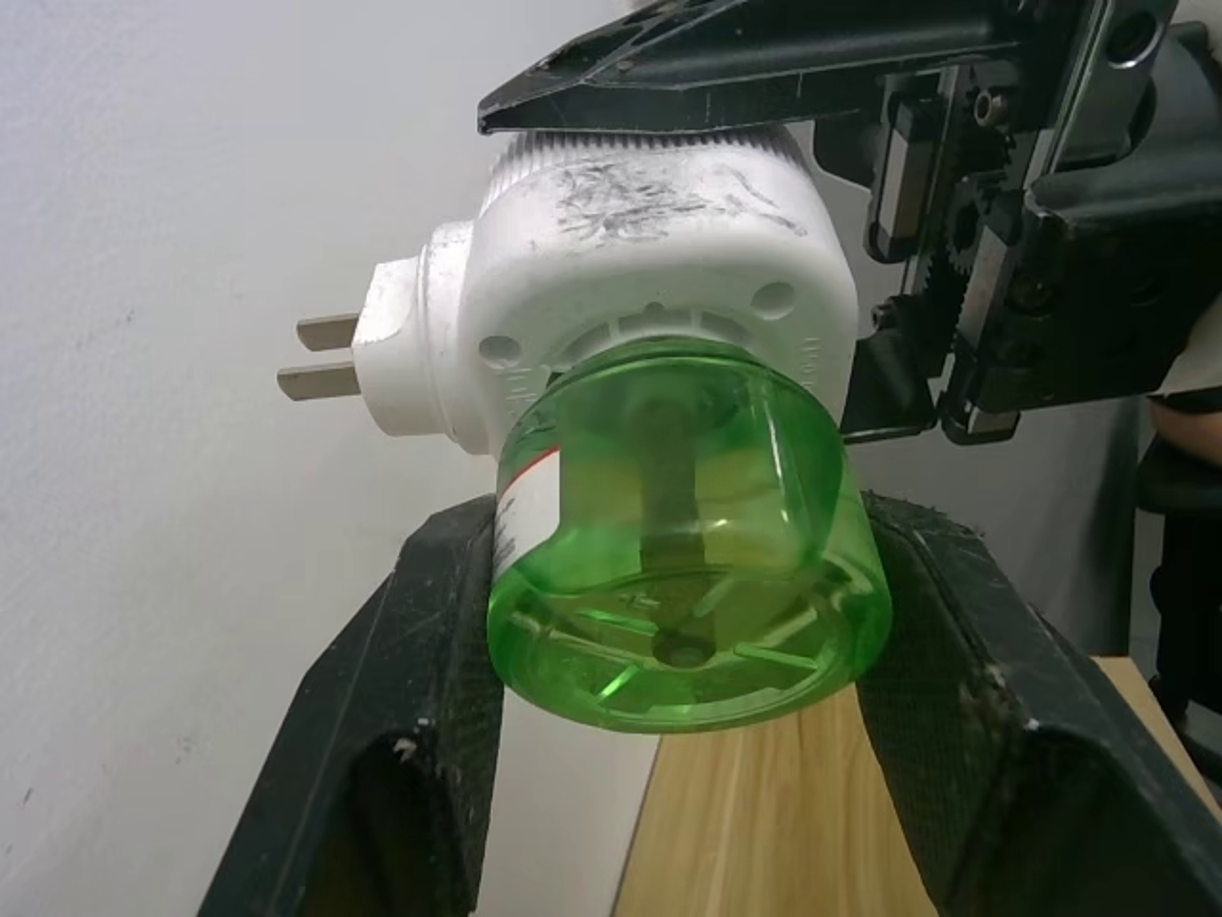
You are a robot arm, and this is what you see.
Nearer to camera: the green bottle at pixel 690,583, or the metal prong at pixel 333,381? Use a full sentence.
Between the green bottle at pixel 690,583 and the metal prong at pixel 333,381, the one that comes first in depth is the green bottle.
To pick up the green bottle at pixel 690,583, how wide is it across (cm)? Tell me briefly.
Measured across, the green bottle at pixel 690,583 comes to 3.7cm.
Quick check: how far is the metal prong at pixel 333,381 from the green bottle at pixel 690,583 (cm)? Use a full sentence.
Measured point to point, the metal prong at pixel 333,381 and the green bottle at pixel 690,583 are 6.3cm apart.
